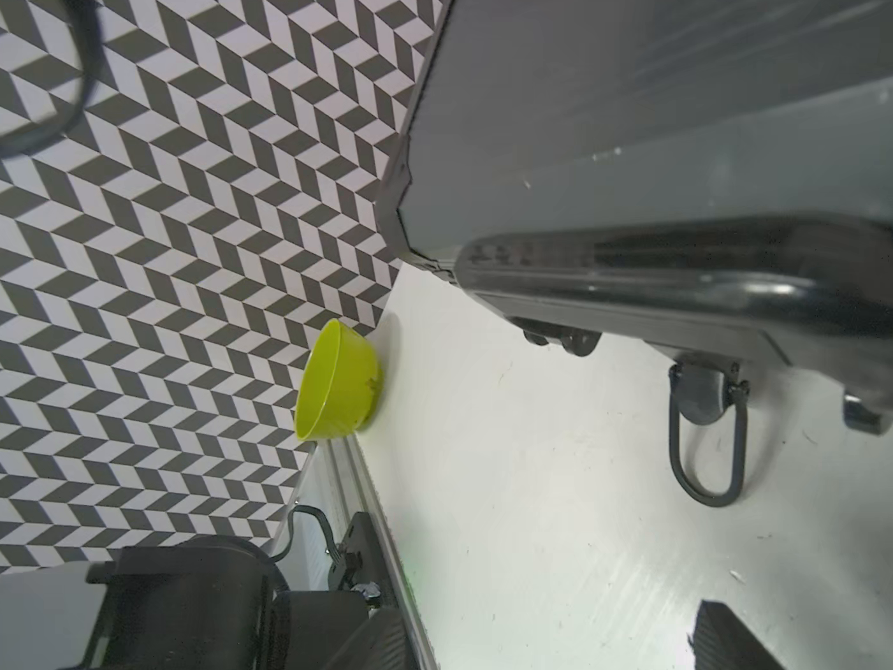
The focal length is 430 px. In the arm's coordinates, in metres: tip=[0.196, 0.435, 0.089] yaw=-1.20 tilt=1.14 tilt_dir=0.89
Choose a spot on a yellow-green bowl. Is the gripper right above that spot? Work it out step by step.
Yellow-green bowl: at (341, 384)
Where the gripper would land: (701, 614)
Offset right in the picture ≈ -0.279 m
Offset up in the picture ≈ 0.161 m
Picture right, in the arm's axes = (cos(yaw), sin(yaw)) = (cos(-1.20), sin(-1.20)) = (0.362, -0.932)
Picture up, in the arm's axes = (-sin(yaw), cos(yaw)) = (0.932, 0.362)
Move = offset right × picture right + offset up × picture up = -0.279 × (0.362, -0.932) + 0.161 × (0.932, 0.362) = (0.049, 0.318) m
Goal = tip + move = (0.196, 0.435) + (0.049, 0.318) = (0.245, 0.753) m
Distance to move = √(0.049² + 0.318²) = 0.322 m
Lined up (within 0.02 m)? 0.322 ≥ 0.02, so no
